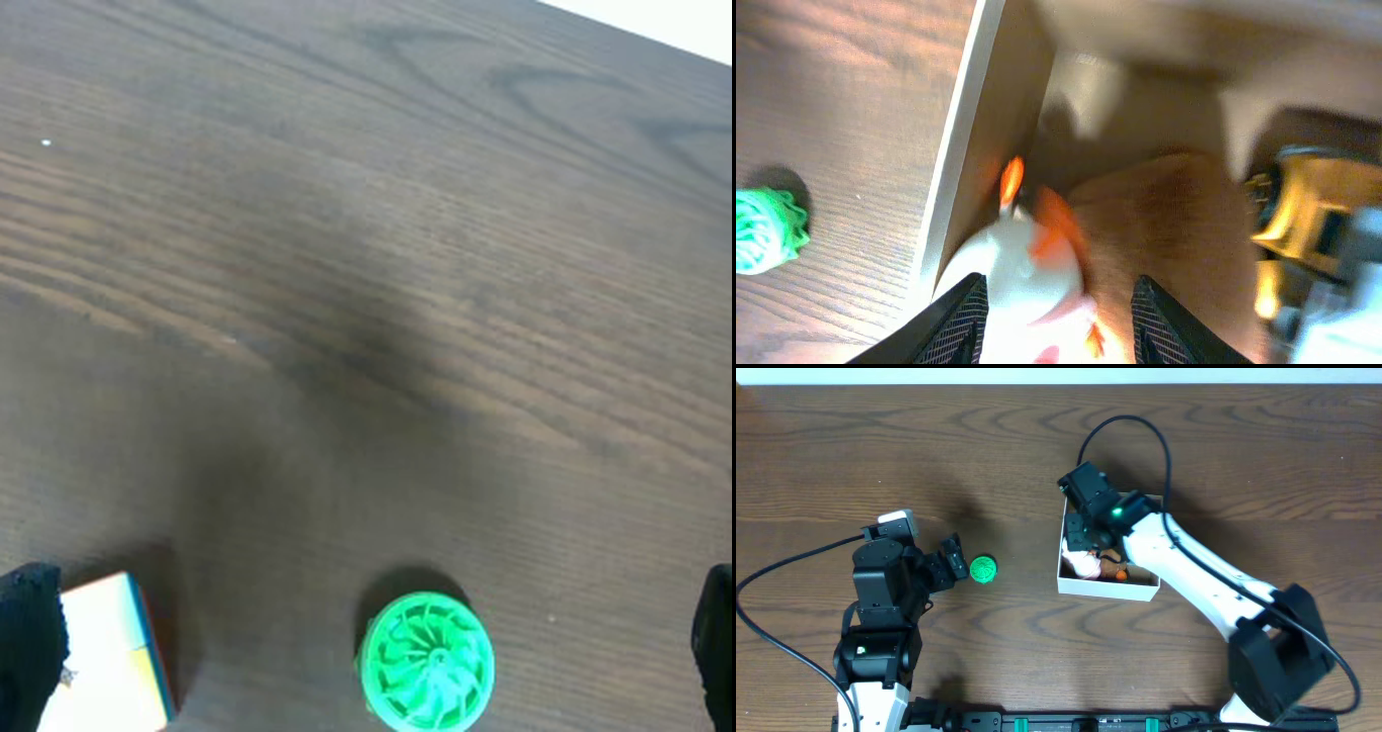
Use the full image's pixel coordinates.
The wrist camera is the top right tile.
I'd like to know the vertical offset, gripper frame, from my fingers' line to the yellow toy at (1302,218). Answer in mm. Up: 3mm.
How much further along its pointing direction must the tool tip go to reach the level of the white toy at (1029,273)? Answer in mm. 14mm.
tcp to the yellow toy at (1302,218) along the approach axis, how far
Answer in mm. 41mm.
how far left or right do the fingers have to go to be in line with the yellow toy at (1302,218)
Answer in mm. Right: 98mm.
